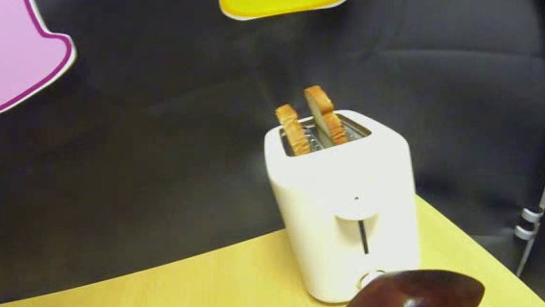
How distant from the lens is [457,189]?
428mm

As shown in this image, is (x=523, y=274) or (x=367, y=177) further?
(x=523, y=274)

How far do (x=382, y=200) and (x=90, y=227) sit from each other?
383 millimetres

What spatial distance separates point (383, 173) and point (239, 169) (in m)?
0.221

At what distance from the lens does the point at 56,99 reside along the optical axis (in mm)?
282

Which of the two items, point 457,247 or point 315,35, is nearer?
point 457,247

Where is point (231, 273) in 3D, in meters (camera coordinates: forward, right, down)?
(0.366, -0.054, 0.175)

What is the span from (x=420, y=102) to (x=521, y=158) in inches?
7.77

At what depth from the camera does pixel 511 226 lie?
41.1 cm

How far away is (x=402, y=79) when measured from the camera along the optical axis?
392 millimetres

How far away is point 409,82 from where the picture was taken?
0.391 meters

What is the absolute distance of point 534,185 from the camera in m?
0.367

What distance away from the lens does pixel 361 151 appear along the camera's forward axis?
9.36 inches

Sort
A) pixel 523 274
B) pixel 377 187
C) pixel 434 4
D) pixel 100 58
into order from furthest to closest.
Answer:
1. pixel 523 274
2. pixel 434 4
3. pixel 100 58
4. pixel 377 187

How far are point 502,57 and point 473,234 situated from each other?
34.7cm

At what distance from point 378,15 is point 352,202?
30.1cm

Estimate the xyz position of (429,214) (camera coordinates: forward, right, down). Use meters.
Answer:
(0.360, 0.208, 0.083)

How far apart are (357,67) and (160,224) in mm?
366

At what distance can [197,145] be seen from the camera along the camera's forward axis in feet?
1.226

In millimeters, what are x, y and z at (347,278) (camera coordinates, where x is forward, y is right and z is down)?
(241, 66, 122)

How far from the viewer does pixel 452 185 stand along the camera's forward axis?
1.409ft

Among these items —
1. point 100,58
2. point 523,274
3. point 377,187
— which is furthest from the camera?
point 523,274

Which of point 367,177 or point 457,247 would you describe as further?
point 457,247
